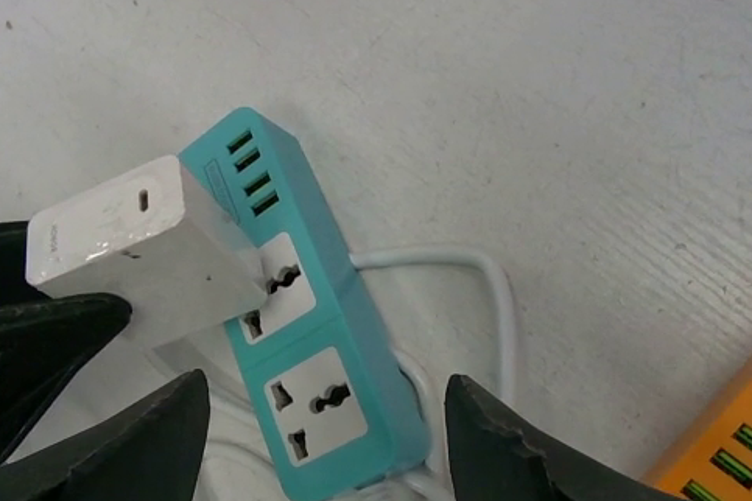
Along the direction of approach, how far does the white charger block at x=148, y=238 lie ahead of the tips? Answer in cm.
4.5 centimetres
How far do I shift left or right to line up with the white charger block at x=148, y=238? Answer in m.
left 0.051 metres
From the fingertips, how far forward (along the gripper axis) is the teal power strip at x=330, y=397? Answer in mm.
35 millimetres
